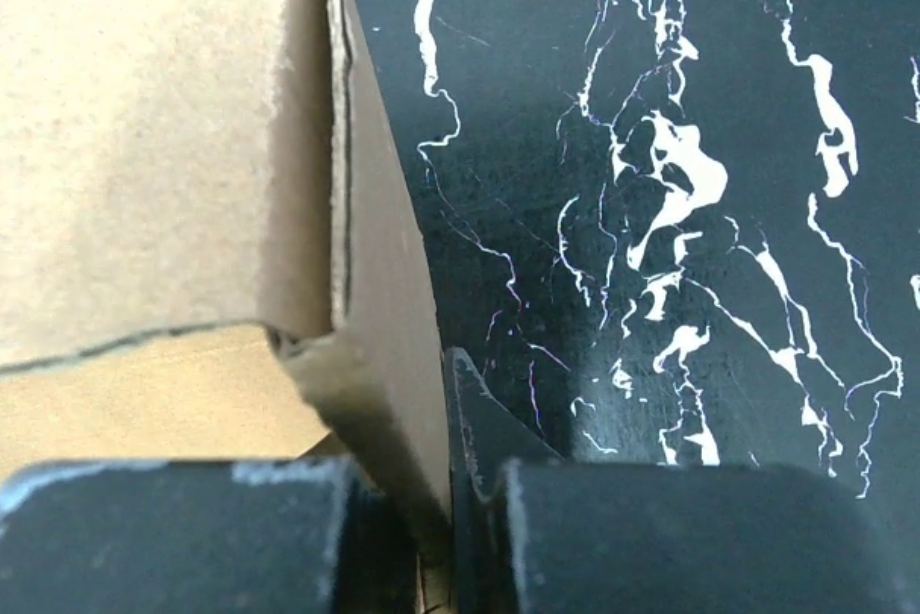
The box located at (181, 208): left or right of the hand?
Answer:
left
